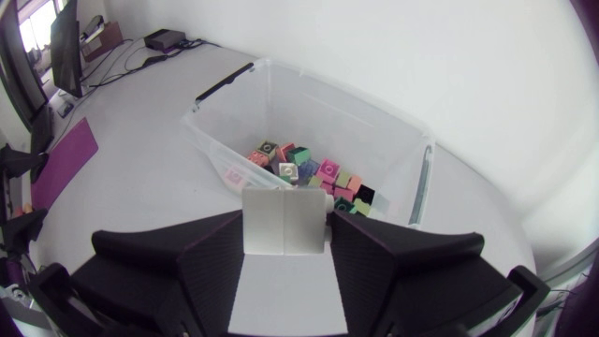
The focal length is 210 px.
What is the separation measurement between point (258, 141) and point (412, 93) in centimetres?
39.1

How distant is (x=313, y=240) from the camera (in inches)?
3.89

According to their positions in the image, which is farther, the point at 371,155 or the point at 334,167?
the point at 334,167

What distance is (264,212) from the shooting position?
0.100 m

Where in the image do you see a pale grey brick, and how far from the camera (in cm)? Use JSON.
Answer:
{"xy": [284, 220], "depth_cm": 9.9}

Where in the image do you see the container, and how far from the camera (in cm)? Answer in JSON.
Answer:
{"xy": [201, 117], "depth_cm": 24.9}

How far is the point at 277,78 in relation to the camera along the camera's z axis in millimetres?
321

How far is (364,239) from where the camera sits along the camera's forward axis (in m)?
0.062

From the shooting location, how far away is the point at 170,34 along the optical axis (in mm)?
710

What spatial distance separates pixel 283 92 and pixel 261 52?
15.99 inches

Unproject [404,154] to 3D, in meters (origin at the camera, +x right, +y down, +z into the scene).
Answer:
(0.168, -0.004, 0.284)

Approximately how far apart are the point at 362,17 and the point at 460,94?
293 mm

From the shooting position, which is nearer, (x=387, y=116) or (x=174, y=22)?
(x=387, y=116)

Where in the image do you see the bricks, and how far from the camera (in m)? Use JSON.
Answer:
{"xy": [309, 173], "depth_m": 0.364}

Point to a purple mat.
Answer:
[65, 159]

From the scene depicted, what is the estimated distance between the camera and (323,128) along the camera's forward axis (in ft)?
1.129

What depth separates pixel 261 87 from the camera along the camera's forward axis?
332mm

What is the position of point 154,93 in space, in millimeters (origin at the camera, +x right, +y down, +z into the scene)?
(-415, -197, 533)

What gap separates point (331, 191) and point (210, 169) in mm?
229

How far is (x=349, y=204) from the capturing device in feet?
1.004
